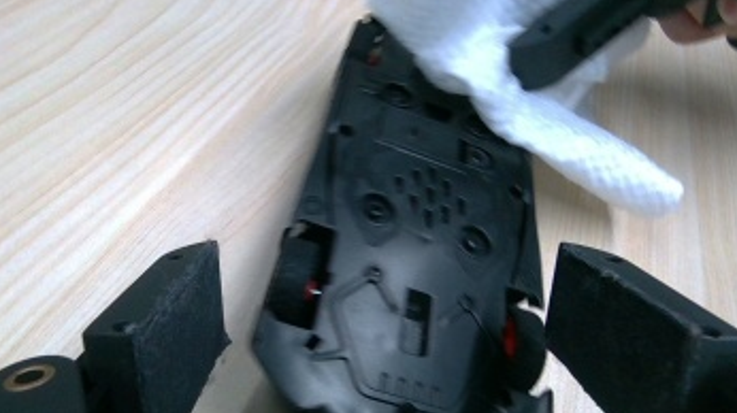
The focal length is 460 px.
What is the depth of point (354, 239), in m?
0.10
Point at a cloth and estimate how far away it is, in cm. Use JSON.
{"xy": [456, 20], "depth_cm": 13.7}
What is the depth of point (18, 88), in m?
0.17
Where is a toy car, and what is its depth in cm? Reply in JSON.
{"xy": [399, 350], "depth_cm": 9.2}
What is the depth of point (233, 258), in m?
0.14
